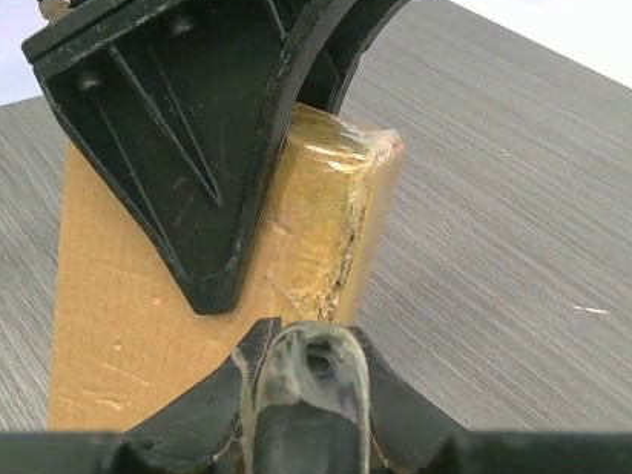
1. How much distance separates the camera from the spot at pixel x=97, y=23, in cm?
That's 14.2 cm.
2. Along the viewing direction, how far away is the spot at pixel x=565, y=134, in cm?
I'd say 54.8 cm.
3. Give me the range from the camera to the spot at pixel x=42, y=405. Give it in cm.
Its depth is about 29.9 cm.
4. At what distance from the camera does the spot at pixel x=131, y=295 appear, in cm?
Estimated at 18.5 cm.
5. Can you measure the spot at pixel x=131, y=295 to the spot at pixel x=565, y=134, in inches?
approx 18.6 in
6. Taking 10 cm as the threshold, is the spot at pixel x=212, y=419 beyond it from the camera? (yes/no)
No
